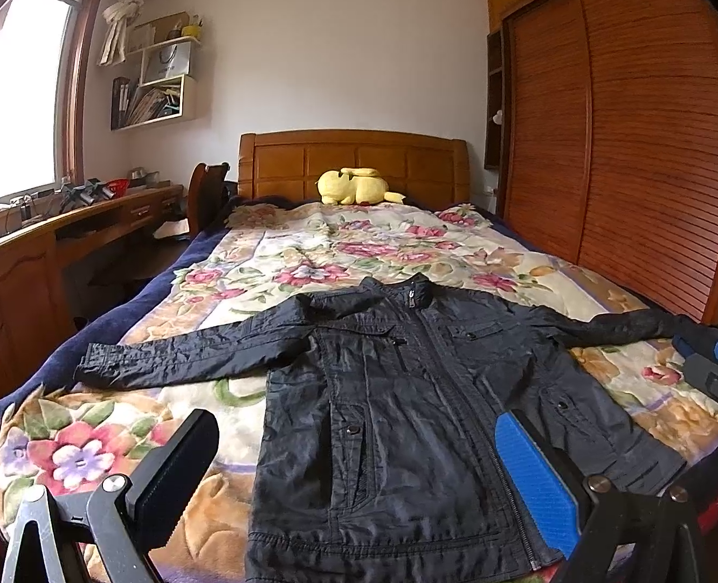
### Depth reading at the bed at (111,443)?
30 centimeters.

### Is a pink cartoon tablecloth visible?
Nope.

